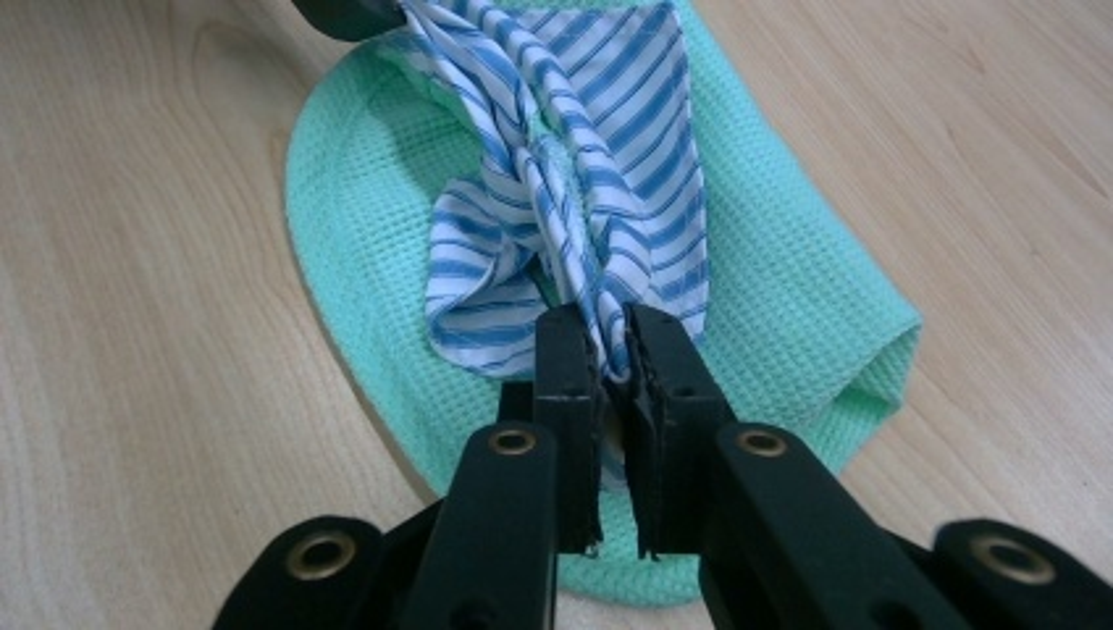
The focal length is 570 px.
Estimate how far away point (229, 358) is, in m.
0.124
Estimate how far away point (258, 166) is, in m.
0.144
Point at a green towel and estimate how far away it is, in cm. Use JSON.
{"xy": [812, 324], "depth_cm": 13.3}
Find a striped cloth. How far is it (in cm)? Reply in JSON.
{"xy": [570, 224], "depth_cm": 9.9}
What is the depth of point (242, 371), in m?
0.123
